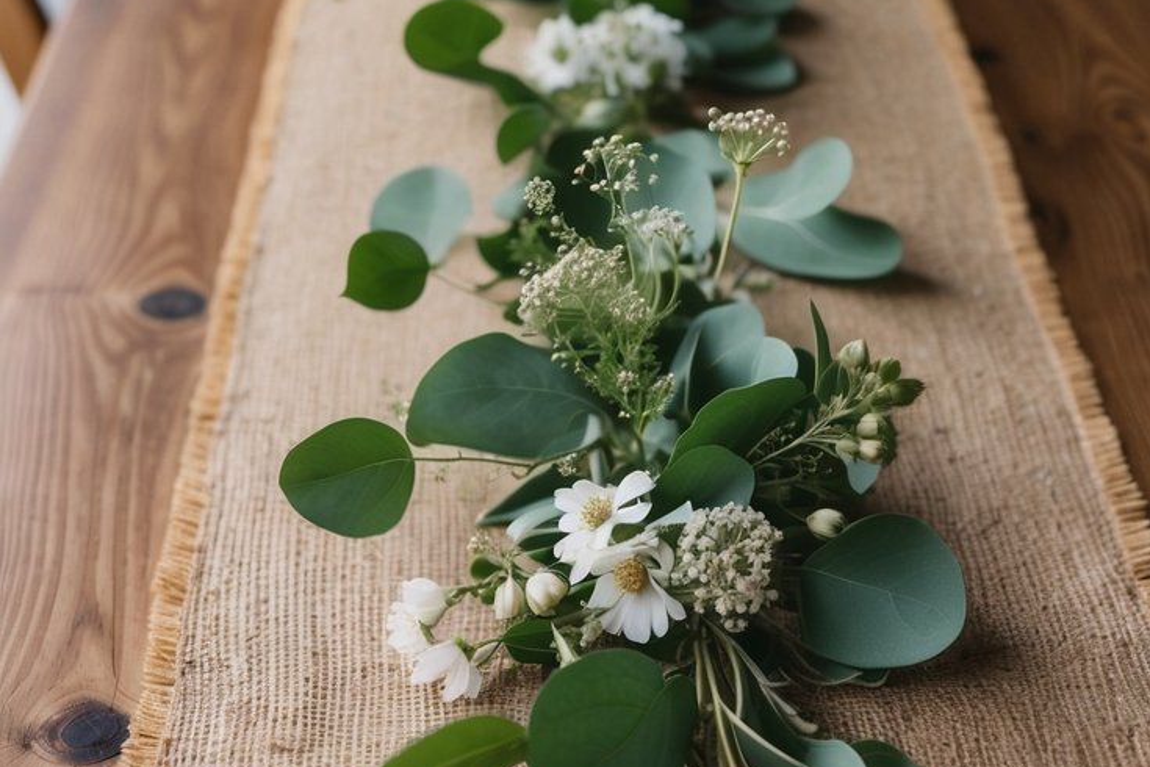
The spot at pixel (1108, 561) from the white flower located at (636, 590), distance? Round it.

about 21 cm

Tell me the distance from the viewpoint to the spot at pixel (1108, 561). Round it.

about 109 cm

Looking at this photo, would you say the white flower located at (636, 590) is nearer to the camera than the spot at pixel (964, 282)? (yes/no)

yes

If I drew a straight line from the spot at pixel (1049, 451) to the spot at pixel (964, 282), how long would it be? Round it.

about 14 cm

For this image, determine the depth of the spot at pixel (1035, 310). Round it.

about 124 cm

